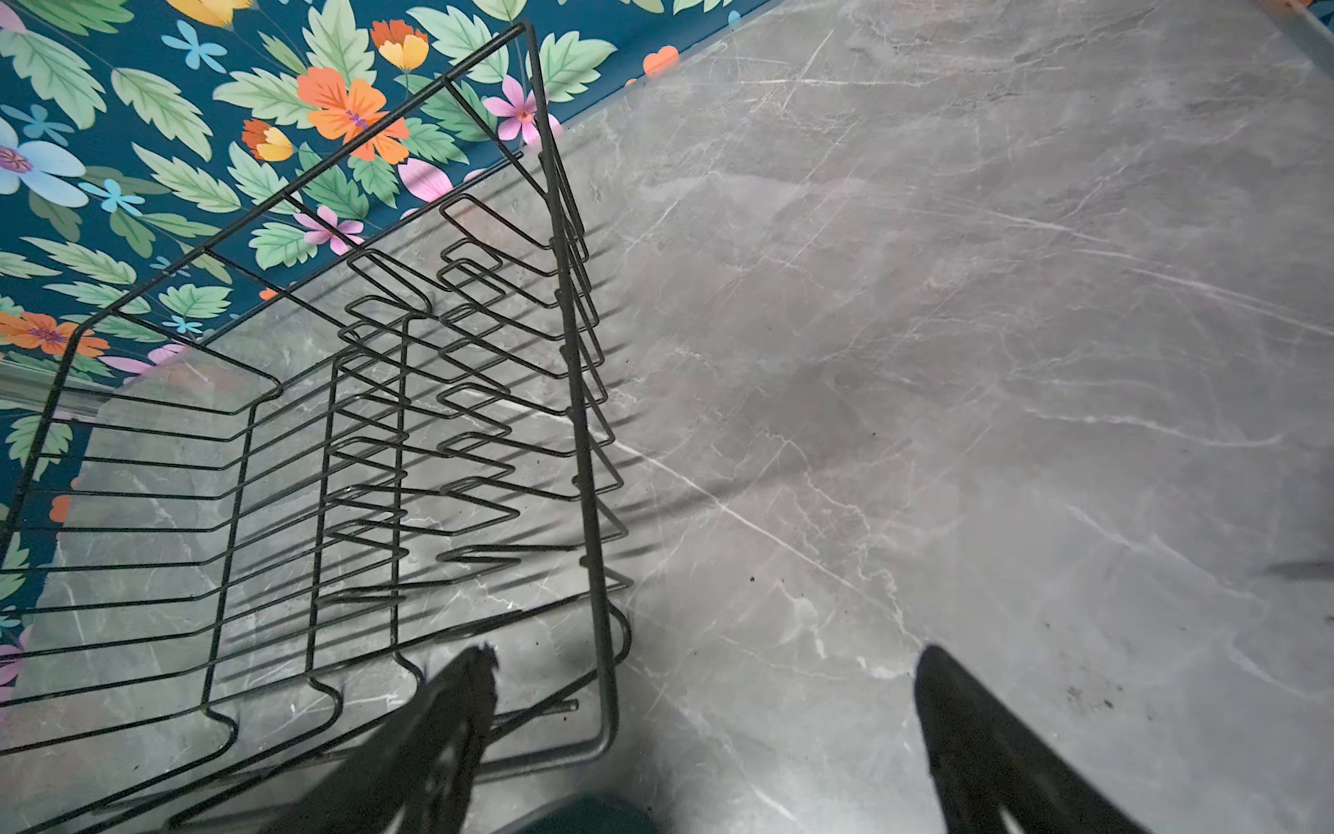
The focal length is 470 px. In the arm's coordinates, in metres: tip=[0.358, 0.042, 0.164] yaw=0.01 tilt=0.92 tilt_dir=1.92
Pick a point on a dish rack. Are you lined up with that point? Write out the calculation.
Dish rack: at (331, 496)
Going straight down, the gripper lands at: (818, 628)
Error right in the image: about -0.348 m
Error up in the image: about 0.079 m
Image right, in the arm's axes = (cos(yaw), sin(yaw)) = (cos(0.01), sin(0.01)) = (1.000, 0.010)
Image up, in the arm's axes = (-sin(yaw), cos(yaw)) = (-0.010, 1.000)
Move = error right * image right + error up * image up = -0.348 * (1.000, 0.010) + 0.079 * (-0.010, 1.000) = (-0.349, 0.076) m
Target = tip + move = (0.358, 0.042) + (-0.349, 0.076) = (0.009, 0.118) m
Distance to move = sqrt((-0.349)^2 + 0.076^2) = 0.357 m
Lined up (within 0.02 m)? 0.357 >= 0.02, so no
